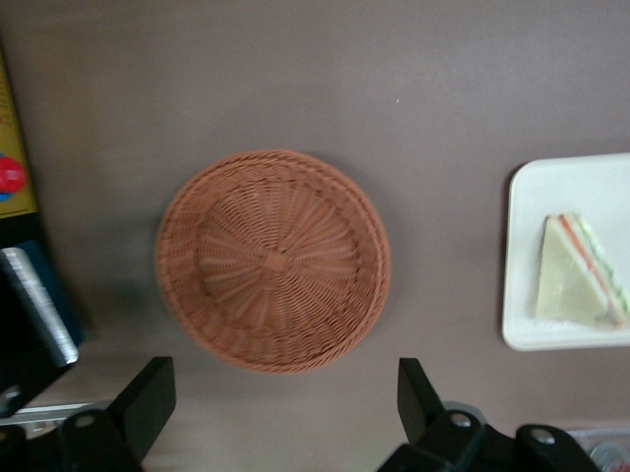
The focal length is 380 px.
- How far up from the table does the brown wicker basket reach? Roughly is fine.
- 58 mm
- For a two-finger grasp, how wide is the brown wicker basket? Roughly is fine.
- 287 mm
